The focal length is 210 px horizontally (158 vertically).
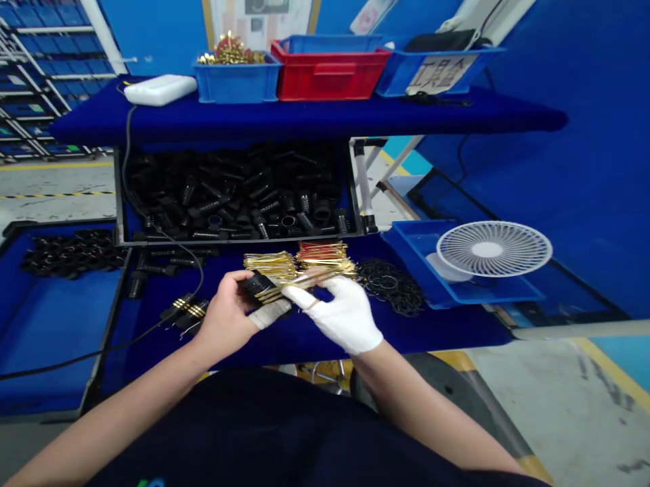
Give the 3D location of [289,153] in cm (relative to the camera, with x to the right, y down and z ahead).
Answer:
(-9.4, -31.5, 56.0)

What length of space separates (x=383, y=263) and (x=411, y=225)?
0.156 metres

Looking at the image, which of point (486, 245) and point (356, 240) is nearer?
point (486, 245)

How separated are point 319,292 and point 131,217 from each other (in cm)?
51.6

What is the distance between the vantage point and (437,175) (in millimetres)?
831

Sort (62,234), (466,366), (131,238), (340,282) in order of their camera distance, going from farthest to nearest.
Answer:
1. (466,366)
2. (62,234)
3. (131,238)
4. (340,282)

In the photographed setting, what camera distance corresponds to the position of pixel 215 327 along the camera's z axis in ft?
0.725

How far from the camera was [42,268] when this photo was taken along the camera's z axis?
40.3 cm

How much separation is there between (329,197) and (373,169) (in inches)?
102.85

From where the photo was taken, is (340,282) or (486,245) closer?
(340,282)

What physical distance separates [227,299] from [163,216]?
0.412 m

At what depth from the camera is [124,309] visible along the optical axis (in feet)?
1.292

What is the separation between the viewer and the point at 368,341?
0.258m

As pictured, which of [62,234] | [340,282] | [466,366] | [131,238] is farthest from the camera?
[466,366]

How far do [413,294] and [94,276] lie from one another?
3.157 ft

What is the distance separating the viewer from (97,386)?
286mm

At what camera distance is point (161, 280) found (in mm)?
452

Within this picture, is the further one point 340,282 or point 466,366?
point 466,366

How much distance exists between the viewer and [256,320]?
0.786 feet

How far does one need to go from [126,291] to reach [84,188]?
273.9 centimetres

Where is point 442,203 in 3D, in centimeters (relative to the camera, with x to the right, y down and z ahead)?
(33.3, -16.6, 81.7)

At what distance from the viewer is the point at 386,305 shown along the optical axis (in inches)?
23.43

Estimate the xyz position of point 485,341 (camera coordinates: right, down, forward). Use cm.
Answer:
(34.8, 30.6, 65.8)
